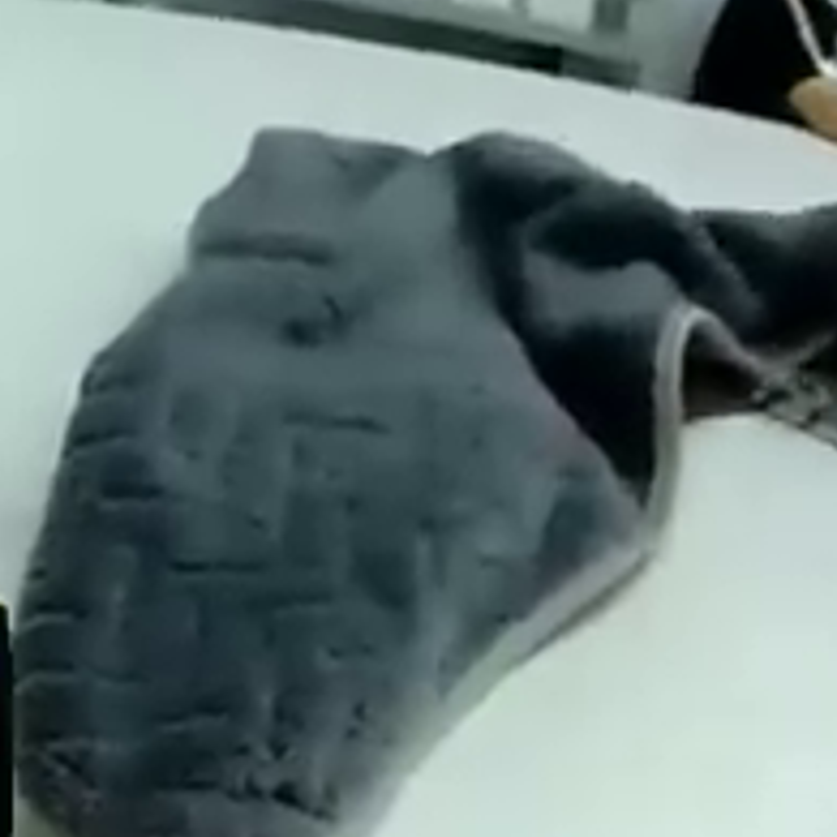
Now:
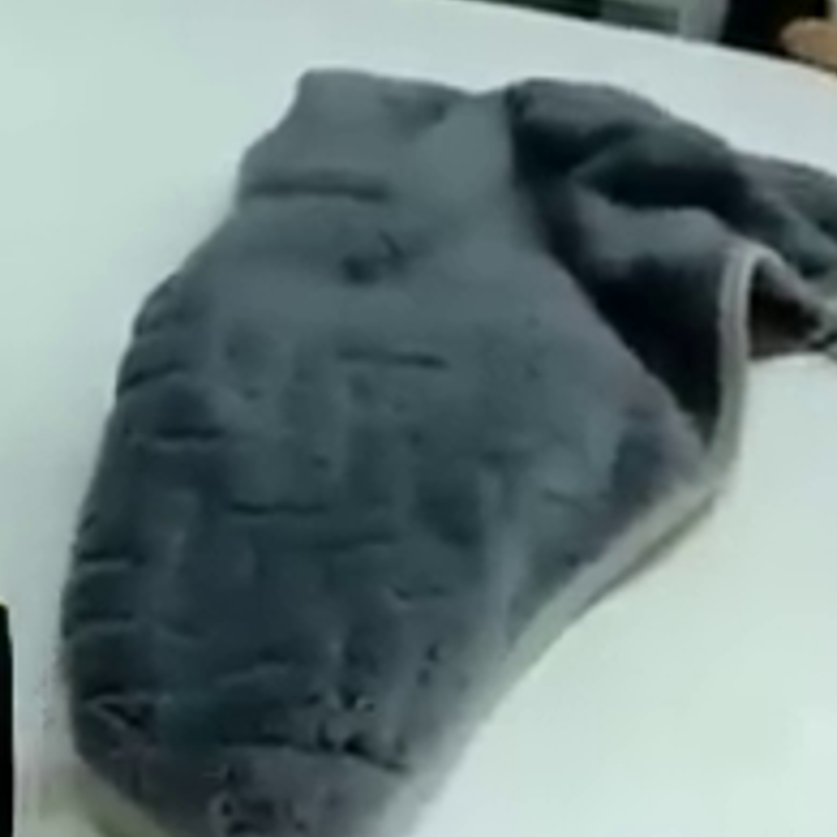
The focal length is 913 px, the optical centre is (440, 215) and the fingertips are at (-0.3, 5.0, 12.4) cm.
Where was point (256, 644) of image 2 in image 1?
[192, 695]
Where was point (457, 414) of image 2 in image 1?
[394, 477]
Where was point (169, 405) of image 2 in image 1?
[114, 465]
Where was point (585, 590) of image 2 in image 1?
[516, 647]
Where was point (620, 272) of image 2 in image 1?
[562, 333]
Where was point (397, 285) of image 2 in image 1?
[339, 348]
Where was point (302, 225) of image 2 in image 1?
[250, 287]
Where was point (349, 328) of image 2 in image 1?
[292, 391]
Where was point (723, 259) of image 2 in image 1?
[661, 322]
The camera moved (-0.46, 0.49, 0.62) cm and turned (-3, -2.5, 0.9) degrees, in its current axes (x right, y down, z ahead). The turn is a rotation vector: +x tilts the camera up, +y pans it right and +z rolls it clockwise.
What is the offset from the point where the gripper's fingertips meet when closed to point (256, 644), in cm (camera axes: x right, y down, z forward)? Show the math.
Same point in image 1: (192, 695)
Lens distortion: too large to triangulate
Depth by eye ~ 12.6 cm
Right of the camera ~ -2.8 cm
Down from the camera ~ 6.5 cm
Offset = (right, down, depth) - fingertips = (-2.8, 6.5, 12.6) - (-0.3, 5.0, 12.4) = (-2.5, 1.5, 0.2) cm
Would the fingertips close on that exact spot? maybe
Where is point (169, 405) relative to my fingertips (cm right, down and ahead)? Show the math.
Same point in image 1: (114, 465)
Lens distortion: too large to triangulate
Depth by eye ~ 16.4 cm
Right of the camera ~ -5.1 cm
Down from the camera ~ 3.6 cm
Offset = (right, down, depth) - fingertips = (-5.1, 3.6, 16.4) - (-0.3, 5.0, 12.4) = (-4.8, -1.4, 4.0) cm
Would the fingertips close on that exact spot? no
